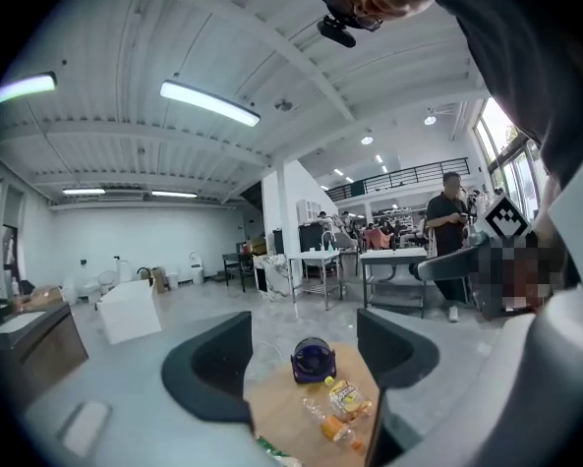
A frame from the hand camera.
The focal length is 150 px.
What depth would a depth sensor at the camera report for point (373, 261)? I need it in feet. Leave out the unit.

4.8

What depth would a depth sensor at the camera report for point (188, 312)? I need it in feet. Leave out the unit.

6.8

What depth would a depth sensor at the camera report for point (294, 222)? I need it in feet. Leave out the unit.

9.2

What depth would a depth sensor at the camera report for point (187, 225)? I need it in feet. Leave out the unit.

14.7

What depth would a depth sensor at the camera report for point (336, 340)? I need it in feet. Leave out the unit.

4.0

What depth would a depth sensor at the camera report for point (169, 242)? I need it in feet. Leave out the unit.

13.2

